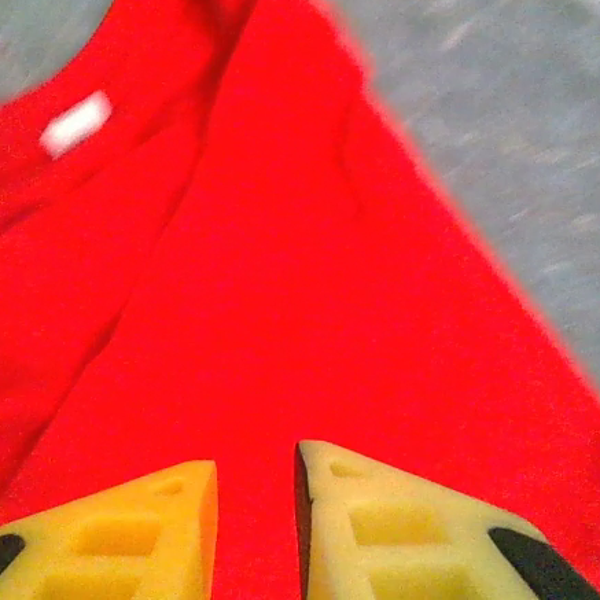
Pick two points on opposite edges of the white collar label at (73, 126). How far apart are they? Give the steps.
Physical size ≈ 3.4 cm
Endpoints: (44, 146), (109, 102)
Size in the image = sqrt((109 - 44)^2 + (146 - 102)^2) = 78 px
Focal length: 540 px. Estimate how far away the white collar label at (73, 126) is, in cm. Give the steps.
Distance = focal length * physical size / size in the image = 540 * 3.4 / 78 = 23.5 cm
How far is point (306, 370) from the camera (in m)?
0.247
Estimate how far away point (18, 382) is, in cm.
20.1
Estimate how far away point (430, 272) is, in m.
0.281
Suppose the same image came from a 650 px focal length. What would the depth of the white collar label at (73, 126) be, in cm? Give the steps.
Distance = focal length * physical size / size in the image = 650 * 3.4 / 78 = 28.3 cm
